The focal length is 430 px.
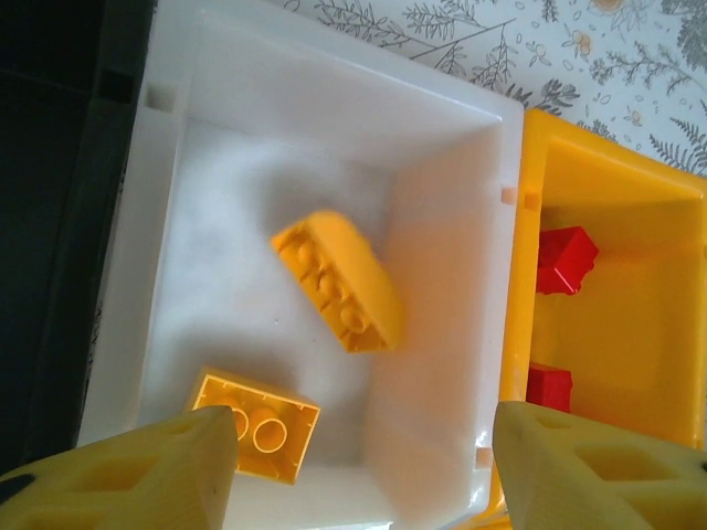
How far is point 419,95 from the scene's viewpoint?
0.139 meters

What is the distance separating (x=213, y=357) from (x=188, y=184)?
7.3cm

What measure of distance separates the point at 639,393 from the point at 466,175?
0.146 m

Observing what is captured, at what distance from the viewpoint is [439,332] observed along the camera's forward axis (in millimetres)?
163

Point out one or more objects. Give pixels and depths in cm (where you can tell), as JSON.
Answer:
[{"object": "orange-yellow bin", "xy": [619, 189], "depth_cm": 19.6}, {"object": "black bin", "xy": [55, 221]}, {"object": "white bin", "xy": [442, 142], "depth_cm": 16.8}]

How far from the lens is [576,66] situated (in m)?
0.278

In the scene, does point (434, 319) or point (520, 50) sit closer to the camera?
point (434, 319)

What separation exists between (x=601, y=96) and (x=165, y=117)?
28.9 centimetres

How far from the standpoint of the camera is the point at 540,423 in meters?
0.078

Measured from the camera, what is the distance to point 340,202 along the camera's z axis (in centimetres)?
20.5

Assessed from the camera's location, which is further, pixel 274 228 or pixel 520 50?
pixel 520 50

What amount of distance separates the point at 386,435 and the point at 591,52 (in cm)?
27.7

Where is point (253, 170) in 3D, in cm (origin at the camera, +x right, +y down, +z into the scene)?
(-4.6, -4.2, 18.9)

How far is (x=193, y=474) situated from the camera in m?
0.072

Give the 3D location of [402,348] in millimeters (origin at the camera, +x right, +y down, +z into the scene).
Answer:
(19, 35, 184)

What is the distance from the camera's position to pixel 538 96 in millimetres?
263

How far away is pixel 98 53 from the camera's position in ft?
0.333

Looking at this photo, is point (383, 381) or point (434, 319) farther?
point (383, 381)
